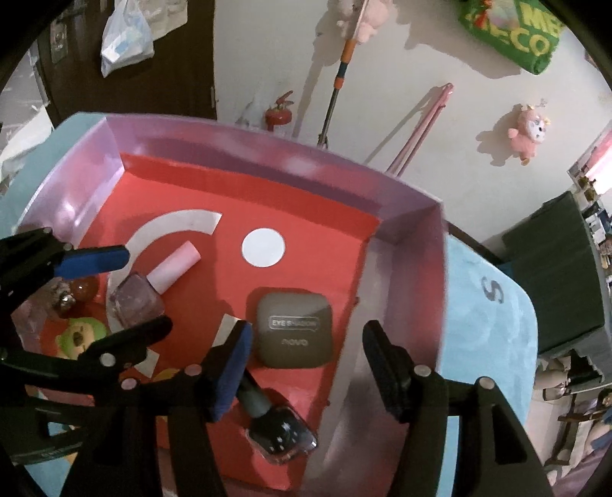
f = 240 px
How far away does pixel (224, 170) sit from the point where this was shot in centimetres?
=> Pixel (224, 170) sits about 17.1 cm away.
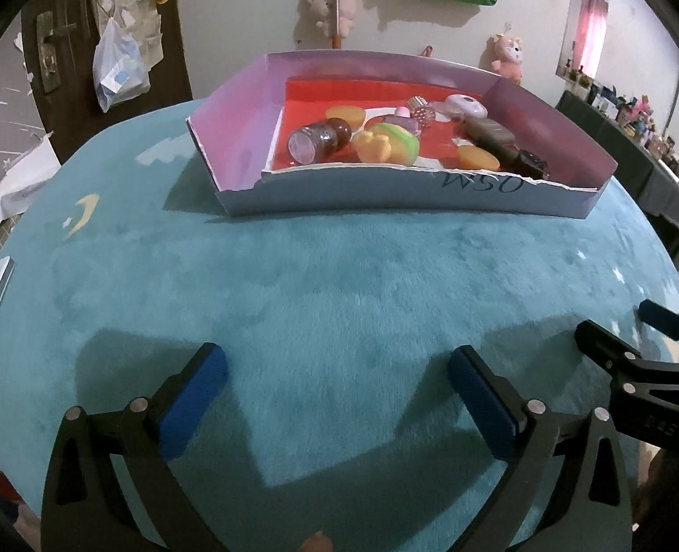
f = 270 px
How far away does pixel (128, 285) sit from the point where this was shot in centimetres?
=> Pixel (128, 285) sits about 13.0 cm away.
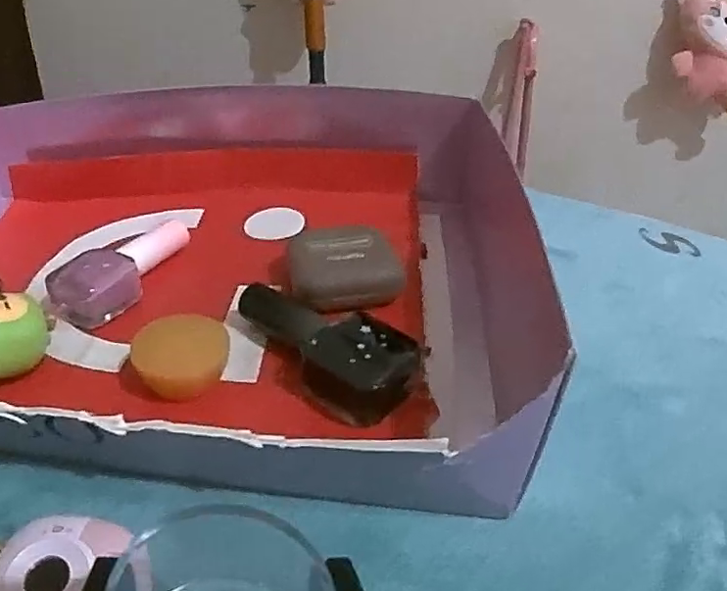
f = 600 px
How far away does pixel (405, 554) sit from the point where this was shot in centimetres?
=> Pixel (405, 554) sits about 16.8 cm away.
